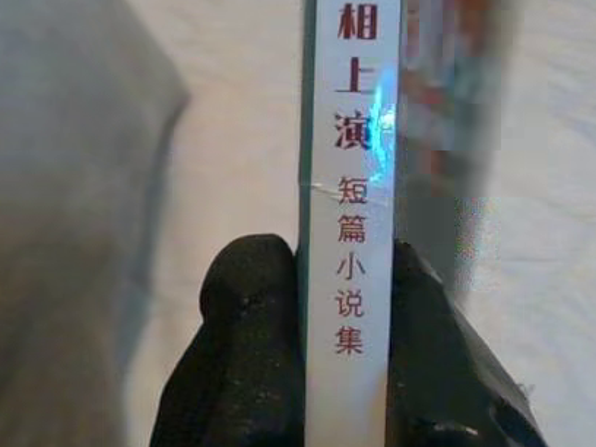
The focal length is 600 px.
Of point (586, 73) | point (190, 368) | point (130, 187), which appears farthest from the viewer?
point (586, 73)

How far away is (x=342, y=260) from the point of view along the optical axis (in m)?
0.068

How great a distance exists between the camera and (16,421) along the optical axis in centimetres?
24.4

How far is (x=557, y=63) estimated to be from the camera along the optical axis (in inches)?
22.05

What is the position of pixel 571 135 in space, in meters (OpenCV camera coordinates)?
(0.218, -0.070, 0.483)

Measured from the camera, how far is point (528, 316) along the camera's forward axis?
36.4cm

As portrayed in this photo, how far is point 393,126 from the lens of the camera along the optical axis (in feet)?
0.227

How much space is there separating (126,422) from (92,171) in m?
0.140

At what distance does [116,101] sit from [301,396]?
345mm

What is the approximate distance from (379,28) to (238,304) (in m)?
0.037

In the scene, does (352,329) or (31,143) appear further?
(31,143)

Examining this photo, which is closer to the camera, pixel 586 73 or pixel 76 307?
pixel 76 307

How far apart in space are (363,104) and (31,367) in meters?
0.232

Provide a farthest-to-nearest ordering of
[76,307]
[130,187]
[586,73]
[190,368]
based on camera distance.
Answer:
[586,73] → [130,187] → [76,307] → [190,368]

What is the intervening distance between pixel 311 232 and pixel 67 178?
0.820 feet

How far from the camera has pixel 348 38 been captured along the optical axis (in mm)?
69

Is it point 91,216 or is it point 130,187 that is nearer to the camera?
point 91,216

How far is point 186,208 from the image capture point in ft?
1.469

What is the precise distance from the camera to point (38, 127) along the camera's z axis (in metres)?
0.289

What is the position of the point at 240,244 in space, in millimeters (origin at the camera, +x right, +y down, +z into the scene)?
(-9, 3, 90)

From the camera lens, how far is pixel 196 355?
69mm

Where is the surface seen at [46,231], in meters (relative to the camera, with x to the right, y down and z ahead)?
(-0.114, 0.004, 0.266)

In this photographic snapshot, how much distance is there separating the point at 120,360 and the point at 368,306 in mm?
318
